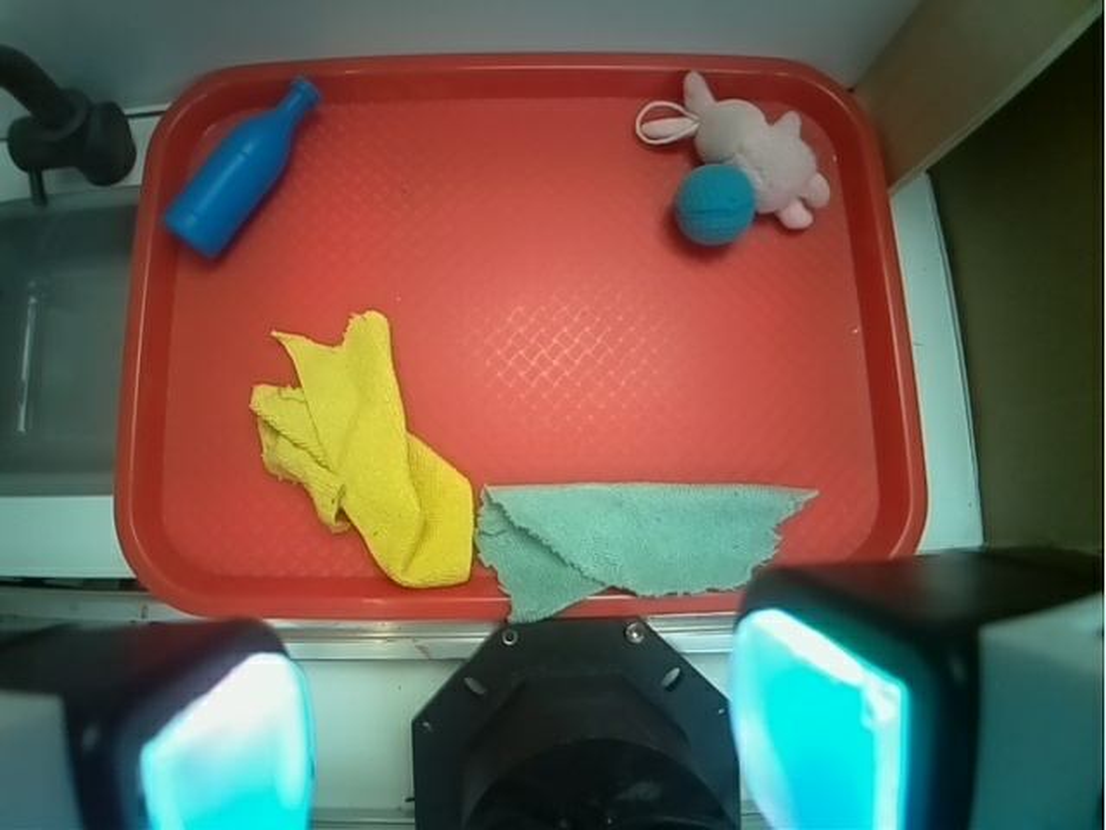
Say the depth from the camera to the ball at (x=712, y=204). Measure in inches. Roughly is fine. 11in.
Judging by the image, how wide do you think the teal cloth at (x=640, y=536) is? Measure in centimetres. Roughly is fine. Maybe 5cm.
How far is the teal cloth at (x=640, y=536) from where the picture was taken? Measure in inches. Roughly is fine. The camera is 11in from the teal cloth at (x=640, y=536).
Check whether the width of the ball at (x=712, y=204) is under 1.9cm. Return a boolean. false
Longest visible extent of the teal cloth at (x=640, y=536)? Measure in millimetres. About 151mm.
